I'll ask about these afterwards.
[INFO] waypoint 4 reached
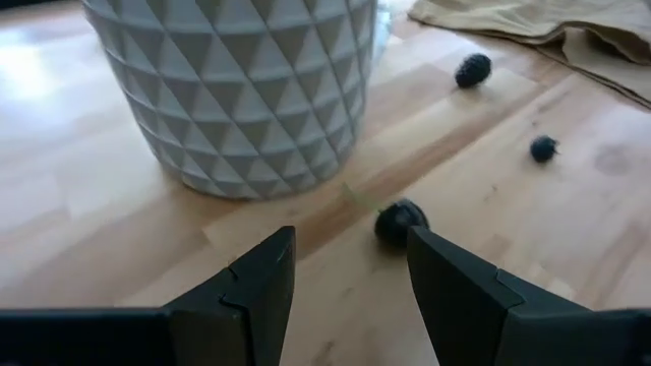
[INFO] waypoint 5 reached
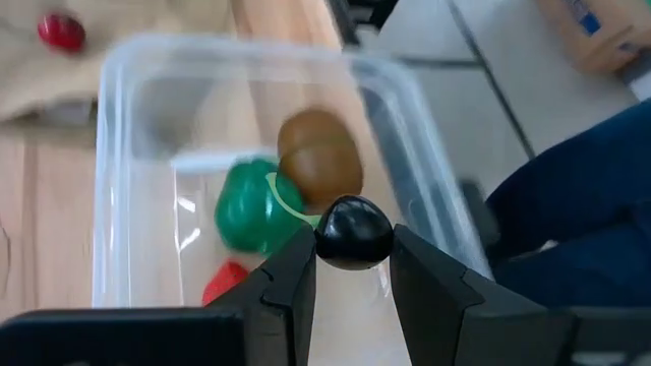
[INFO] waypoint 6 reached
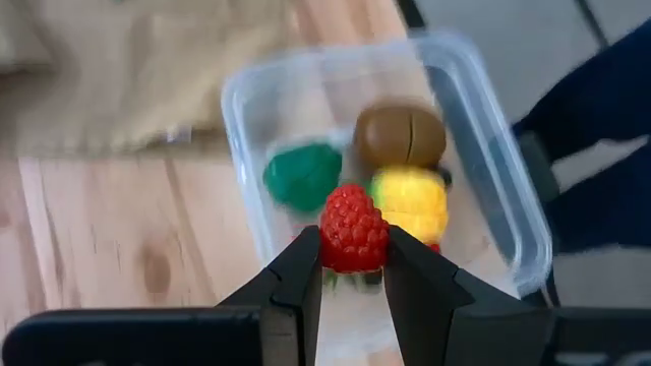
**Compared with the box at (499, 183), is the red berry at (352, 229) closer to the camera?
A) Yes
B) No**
A) Yes

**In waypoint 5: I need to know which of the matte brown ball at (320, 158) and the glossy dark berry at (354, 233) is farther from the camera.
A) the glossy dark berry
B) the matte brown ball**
B) the matte brown ball

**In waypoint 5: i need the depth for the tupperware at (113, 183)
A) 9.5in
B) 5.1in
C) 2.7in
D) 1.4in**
B) 5.1in

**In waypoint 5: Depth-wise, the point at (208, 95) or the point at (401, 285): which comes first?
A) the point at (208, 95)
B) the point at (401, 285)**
B) the point at (401, 285)

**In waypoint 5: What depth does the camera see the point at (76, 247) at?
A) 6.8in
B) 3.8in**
A) 6.8in

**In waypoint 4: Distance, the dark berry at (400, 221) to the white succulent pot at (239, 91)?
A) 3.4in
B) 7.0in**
A) 3.4in

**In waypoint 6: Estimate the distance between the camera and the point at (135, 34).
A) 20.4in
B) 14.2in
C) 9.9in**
C) 9.9in

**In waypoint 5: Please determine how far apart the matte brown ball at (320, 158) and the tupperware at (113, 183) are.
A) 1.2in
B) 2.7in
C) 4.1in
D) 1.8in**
C) 4.1in

